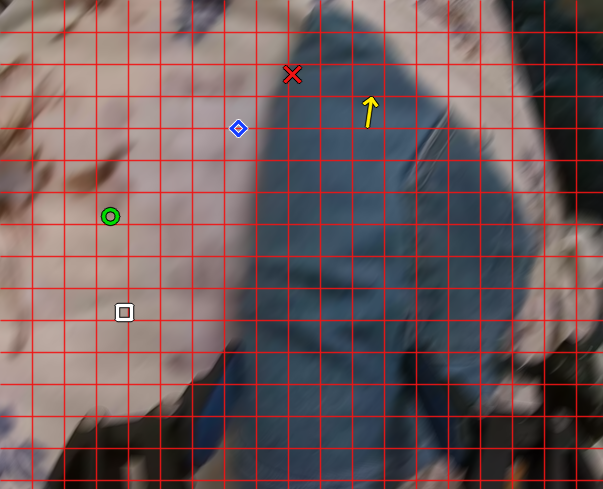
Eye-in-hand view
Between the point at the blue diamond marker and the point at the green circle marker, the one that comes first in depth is the point at the green circle marker.
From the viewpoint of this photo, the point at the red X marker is 130 mm away.
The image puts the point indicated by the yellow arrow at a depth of 120 mm.
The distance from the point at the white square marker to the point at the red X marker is 136 mm.
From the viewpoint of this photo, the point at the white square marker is 106 mm away.
